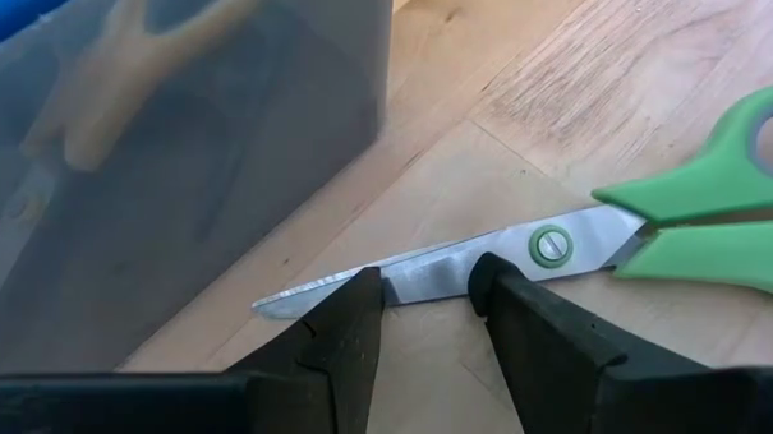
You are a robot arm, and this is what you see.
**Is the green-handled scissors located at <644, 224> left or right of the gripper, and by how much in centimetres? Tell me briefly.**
That's 5.2 cm right.

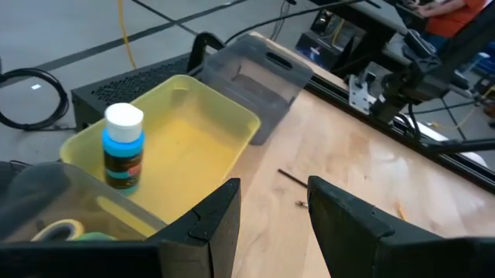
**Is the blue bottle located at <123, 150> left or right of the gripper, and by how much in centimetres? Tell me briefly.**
That's 11.6 cm left.

